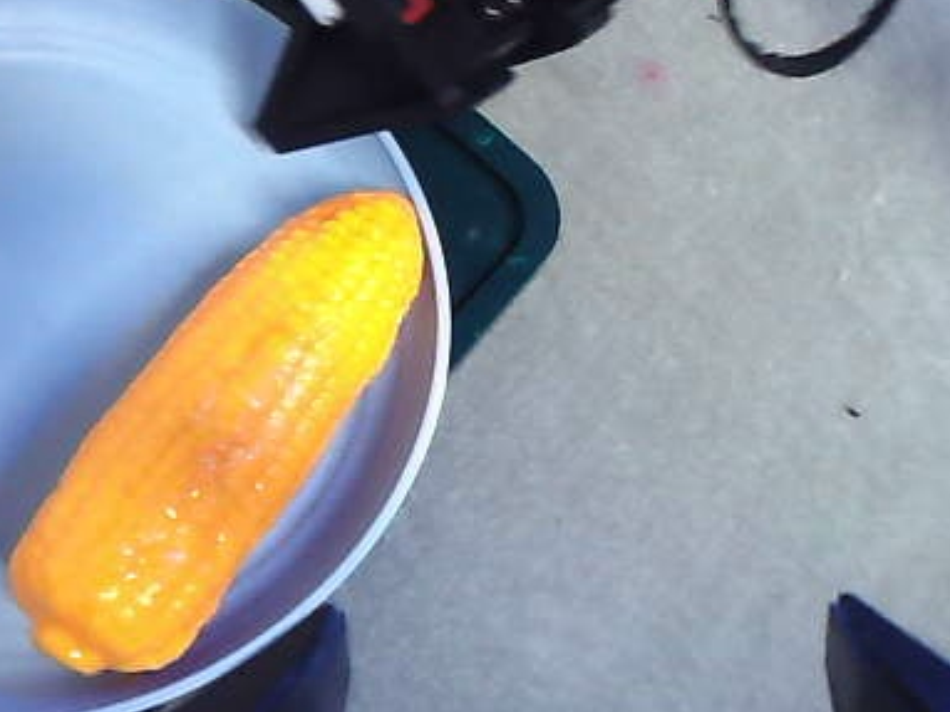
Let me know whether the corn exceeds 8 cm in width. Write 1 for yes and 0 for no.
0
What is the length of the corn at its widest or tallest, whichever is longer? [centimetres]
about 13.6 cm
What distance is the corn from the camera at? [centimetres]
about 25.2 cm
